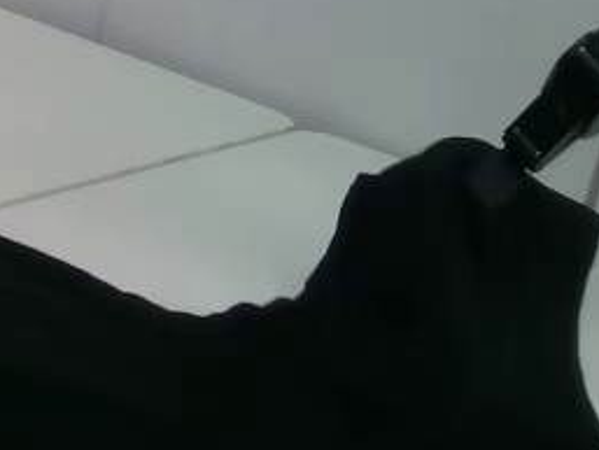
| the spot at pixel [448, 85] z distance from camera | 36.3 inches |
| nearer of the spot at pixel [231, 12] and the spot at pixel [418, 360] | the spot at pixel [418, 360] |
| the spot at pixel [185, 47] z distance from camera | 39.4 inches |
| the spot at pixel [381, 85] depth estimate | 37.1 inches |
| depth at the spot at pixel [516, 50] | 35.3 inches |
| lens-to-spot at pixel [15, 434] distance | 18.6 inches |
